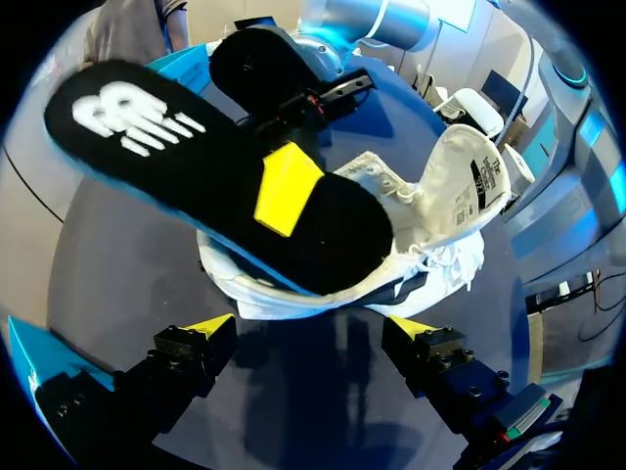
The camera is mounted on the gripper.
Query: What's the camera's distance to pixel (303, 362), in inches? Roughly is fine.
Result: Around 7 in.
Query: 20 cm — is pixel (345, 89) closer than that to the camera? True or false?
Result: True.
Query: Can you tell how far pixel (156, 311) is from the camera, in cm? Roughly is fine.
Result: Around 18 cm.
